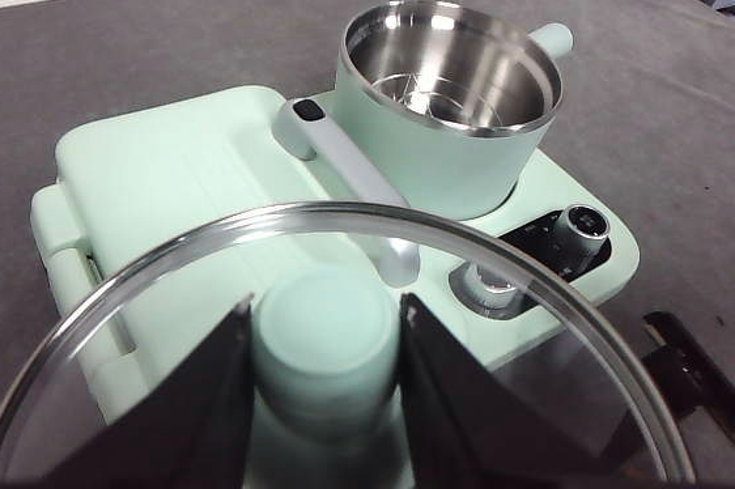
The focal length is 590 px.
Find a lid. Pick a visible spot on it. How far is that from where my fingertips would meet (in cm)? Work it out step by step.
Where the fingertips would meet: at (331, 318), depth ≈ 12.3 cm
Lid: at (251, 354), depth ≈ 10.9 cm
Forward = object depth - fingertip depth = 10.9 - 12.3 = -1.4 cm
Right of the fingertips ≈ -1.5 cm
Down from the fingertips ≈ 0.3 cm
Distance = √(forward² + right² + down²) = √((-1.4)² + (-1.5)² + 0.3²) = 2.1 cm
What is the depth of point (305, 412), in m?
0.108
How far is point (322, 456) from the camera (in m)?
0.113
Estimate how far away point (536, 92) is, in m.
0.441
